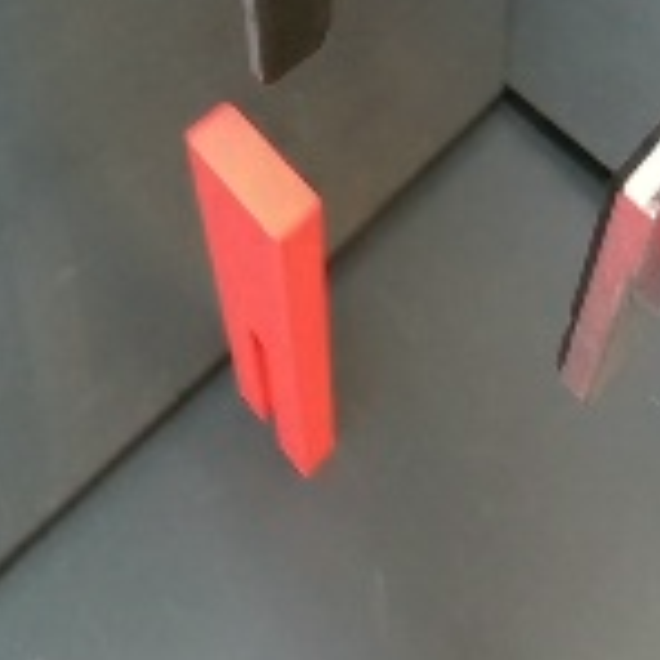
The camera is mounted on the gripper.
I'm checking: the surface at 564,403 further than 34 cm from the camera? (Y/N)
N.

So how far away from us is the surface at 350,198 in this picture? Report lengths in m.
0.297 m.

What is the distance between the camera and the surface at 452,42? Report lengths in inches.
Looks like 12.4 in.

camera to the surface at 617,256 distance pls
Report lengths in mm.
Roughly 106 mm.

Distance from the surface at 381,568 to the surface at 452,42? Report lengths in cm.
Roughly 18.1 cm in a straight line.

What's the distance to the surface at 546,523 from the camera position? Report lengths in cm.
Approximately 24.6 cm.

